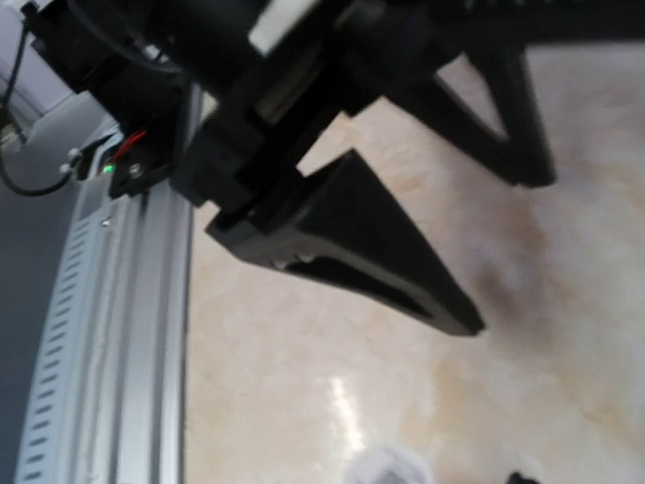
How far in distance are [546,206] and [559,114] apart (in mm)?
62

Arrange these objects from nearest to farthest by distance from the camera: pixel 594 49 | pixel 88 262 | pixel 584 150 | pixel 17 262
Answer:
pixel 584 150, pixel 594 49, pixel 88 262, pixel 17 262

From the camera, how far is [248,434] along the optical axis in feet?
0.732

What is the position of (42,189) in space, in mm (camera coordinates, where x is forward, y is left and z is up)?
(506, 292, 56)

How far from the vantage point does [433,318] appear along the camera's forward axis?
0.508 ft

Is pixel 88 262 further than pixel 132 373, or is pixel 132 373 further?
pixel 88 262

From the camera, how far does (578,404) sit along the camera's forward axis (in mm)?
167

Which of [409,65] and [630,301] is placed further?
[630,301]

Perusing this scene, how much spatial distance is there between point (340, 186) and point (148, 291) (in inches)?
9.29

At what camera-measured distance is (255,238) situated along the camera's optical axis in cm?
13.4

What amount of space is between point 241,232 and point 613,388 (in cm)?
14.0

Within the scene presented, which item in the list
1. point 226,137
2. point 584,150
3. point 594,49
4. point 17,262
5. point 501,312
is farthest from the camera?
point 17,262

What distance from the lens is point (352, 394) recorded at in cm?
21.2

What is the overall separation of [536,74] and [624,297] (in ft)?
0.498

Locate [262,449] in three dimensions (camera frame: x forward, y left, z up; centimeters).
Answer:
(21.5, 2.4, -9.1)

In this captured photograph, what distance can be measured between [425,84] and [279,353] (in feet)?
0.455

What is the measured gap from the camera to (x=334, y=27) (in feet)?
0.389

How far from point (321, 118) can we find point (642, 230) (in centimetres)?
14.2

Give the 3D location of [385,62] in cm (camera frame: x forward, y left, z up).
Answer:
(12.0, -1.6, 4.4)

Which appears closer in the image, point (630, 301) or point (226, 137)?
point (226, 137)

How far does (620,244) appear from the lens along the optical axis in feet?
0.639

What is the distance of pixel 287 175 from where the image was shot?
12.9cm

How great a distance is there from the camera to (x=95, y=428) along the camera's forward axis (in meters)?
0.265
